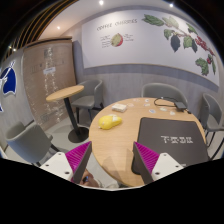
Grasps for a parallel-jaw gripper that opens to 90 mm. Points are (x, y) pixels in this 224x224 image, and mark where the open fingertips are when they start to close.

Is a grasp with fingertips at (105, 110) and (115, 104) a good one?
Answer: No

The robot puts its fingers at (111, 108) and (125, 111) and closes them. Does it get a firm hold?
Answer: Yes

